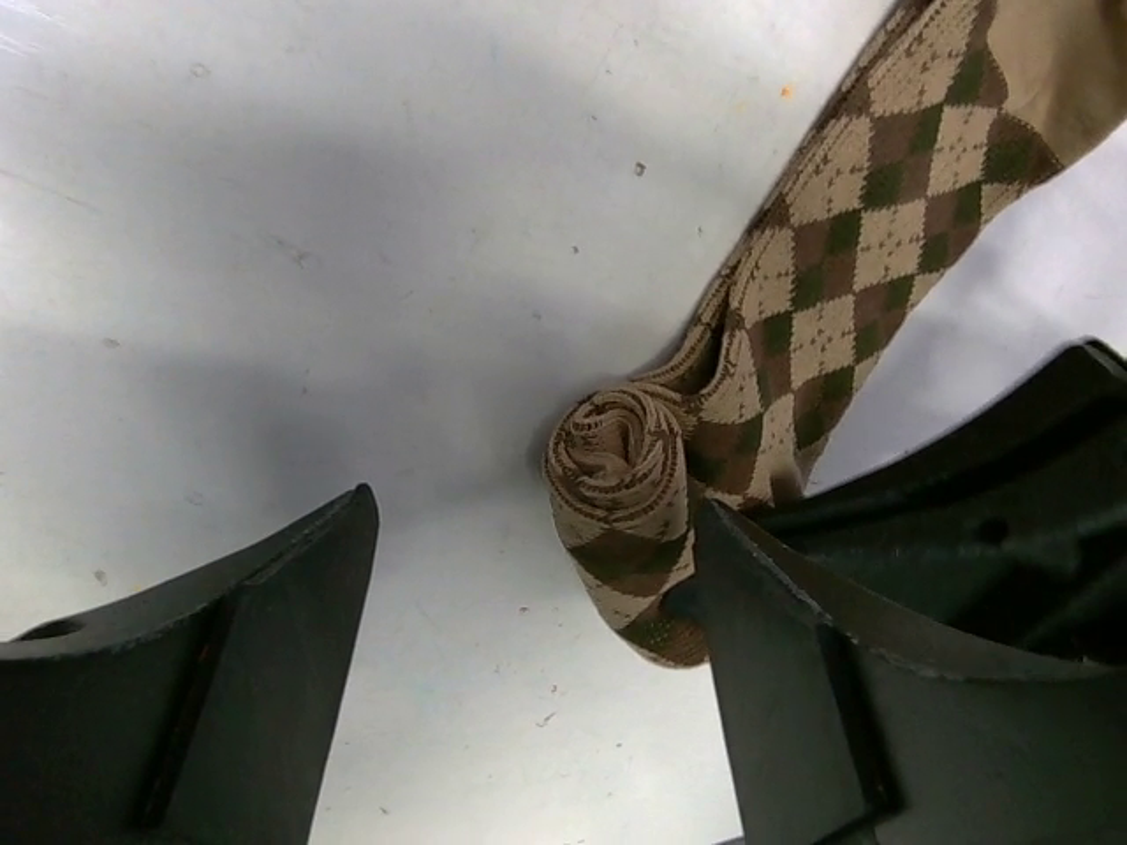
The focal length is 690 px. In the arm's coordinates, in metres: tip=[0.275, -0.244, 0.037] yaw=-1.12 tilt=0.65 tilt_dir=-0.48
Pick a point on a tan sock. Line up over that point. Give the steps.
Tan sock: at (972, 97)
Spot straight below the gripper: (478, 450)
Error right in the picture ≈ 0.146 m
Error up in the picture ≈ 0.076 m
Picture right, in the arm's axes = (cos(yaw), sin(yaw)) = (cos(-1.12), sin(-1.12)) = (0.436, -0.900)
Picture up, in the arm's axes = (-sin(yaw), cos(yaw)) = (0.900, 0.436)
Move = error right * picture right + error up * picture up = 0.146 * (0.436, -0.900) + 0.076 * (0.900, 0.436) = (0.132, -0.098) m
Goal = tip + move = (0.275, -0.244) + (0.132, -0.098) = (0.407, -0.342) m
Distance to move = sqrt(0.132^2 + (-0.098)^2) = 0.164 m
Lined up before the move (within 0.02 m)? 0.164 >= 0.02, so no
